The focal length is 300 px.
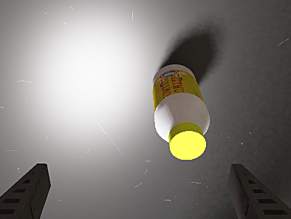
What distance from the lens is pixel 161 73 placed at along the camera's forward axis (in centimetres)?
32.5

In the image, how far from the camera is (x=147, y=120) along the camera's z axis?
372mm

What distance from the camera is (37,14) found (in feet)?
0.983

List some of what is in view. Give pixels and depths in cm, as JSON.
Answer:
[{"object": "bottle", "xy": [180, 111], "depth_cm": 26.1}]

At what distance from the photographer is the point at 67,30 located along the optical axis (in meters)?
0.310

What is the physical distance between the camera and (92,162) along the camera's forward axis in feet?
1.333

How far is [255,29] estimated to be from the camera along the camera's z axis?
0.313 metres

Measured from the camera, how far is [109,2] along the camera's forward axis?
0.295 meters

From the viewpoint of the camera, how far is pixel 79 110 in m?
0.363
